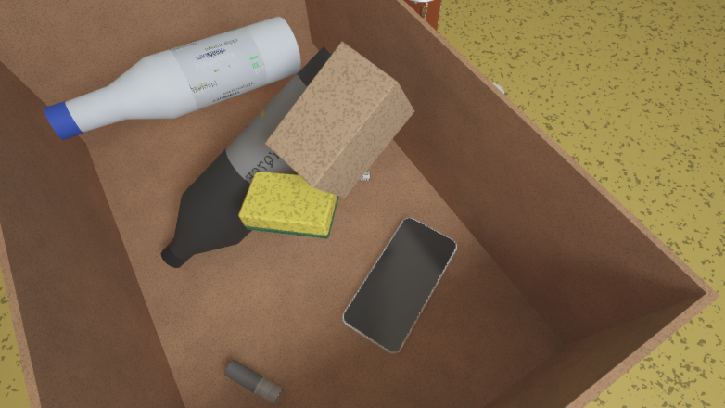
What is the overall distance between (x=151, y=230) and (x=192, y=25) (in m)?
0.286

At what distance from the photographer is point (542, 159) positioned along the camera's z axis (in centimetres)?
33.8

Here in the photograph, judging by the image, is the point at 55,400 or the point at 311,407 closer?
the point at 55,400

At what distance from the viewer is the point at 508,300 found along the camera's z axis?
1.581 feet

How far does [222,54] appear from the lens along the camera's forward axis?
0.382 meters

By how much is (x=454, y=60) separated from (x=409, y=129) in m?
0.161

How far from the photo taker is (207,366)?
1.486ft

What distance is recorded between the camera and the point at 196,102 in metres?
0.386

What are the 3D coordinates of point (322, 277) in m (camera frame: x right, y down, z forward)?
(-0.050, 0.091, 0.499)

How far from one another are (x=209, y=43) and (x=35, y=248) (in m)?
0.231

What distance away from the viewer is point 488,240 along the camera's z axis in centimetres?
49.3

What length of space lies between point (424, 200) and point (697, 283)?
315 millimetres

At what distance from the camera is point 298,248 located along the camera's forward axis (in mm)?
518

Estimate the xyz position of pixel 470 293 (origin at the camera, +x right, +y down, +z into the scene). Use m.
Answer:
(0.130, 0.107, 0.487)

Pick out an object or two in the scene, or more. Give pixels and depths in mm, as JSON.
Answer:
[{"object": "battery", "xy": [254, 382], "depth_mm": 428}, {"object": "phone", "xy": [400, 285], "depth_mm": 485}, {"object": "bottle", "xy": [185, 79], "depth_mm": 369}, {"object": "sponge", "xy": [287, 206], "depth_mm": 385}]

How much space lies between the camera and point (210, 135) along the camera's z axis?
0.605 m
